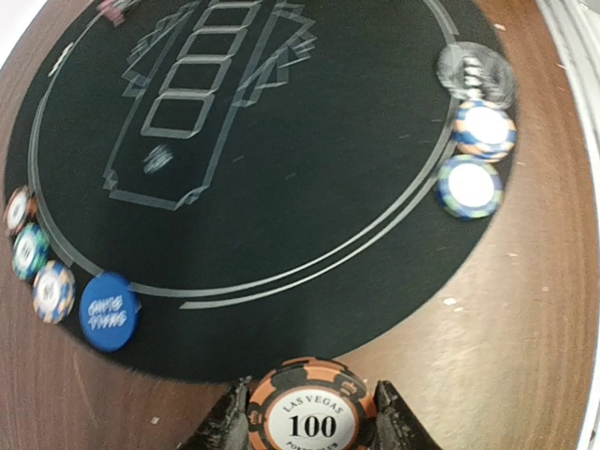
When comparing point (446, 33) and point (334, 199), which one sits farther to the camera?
point (446, 33)

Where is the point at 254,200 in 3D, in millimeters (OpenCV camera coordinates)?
(-32, -20, 182)

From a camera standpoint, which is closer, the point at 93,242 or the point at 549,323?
the point at 549,323

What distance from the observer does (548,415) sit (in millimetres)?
139

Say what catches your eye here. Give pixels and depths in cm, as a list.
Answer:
- orange-and-black poker chip (310, 412): 8.4 cm
- blue disc (109, 311): 16.9 cm

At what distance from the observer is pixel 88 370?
0.549ft

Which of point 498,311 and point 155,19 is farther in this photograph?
point 155,19

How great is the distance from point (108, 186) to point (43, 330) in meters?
0.125

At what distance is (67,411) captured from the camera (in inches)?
6.35

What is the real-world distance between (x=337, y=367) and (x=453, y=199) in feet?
0.405

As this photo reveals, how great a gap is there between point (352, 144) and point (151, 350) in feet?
0.574

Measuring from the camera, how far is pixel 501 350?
15.3cm

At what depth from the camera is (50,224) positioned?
0.191m

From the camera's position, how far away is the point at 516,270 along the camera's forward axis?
0.163 m

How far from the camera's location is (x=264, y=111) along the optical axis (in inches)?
7.68

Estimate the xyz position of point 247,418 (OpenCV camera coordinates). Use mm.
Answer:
(-19, 56, 84)

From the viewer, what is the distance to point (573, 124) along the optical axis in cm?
18.1

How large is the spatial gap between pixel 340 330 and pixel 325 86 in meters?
0.154
